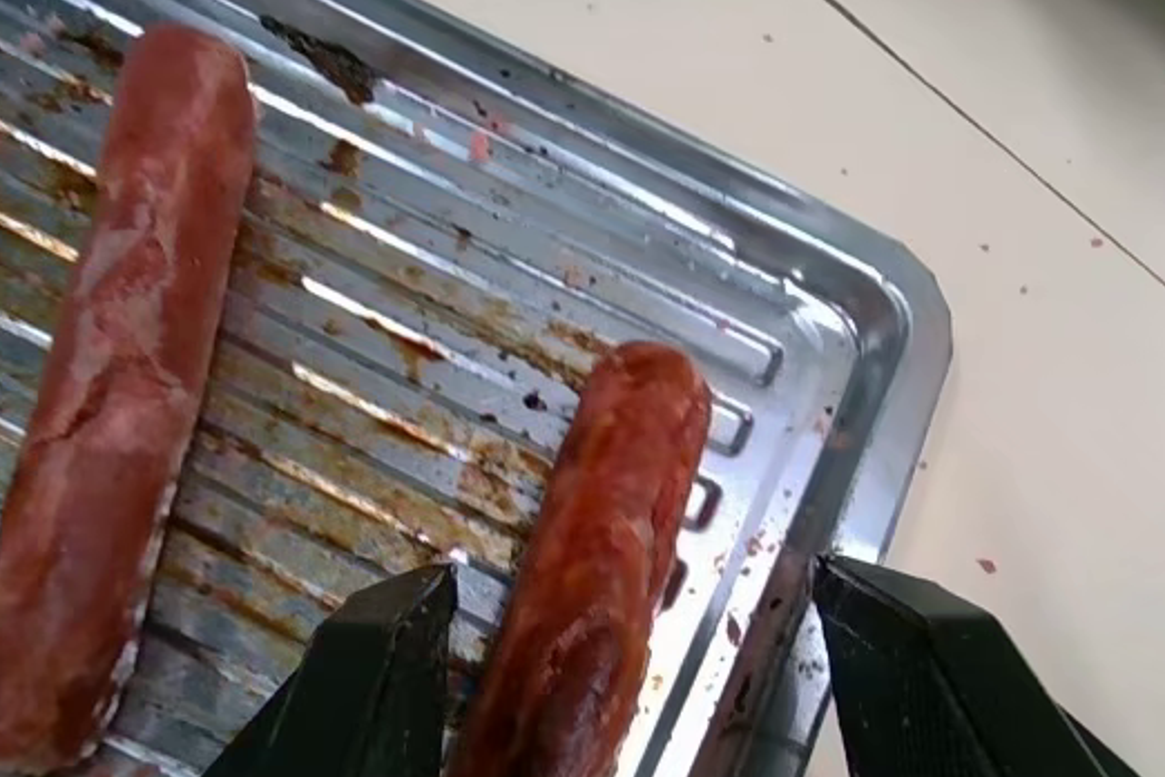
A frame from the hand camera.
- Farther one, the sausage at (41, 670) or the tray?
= tray
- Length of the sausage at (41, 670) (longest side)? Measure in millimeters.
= 97
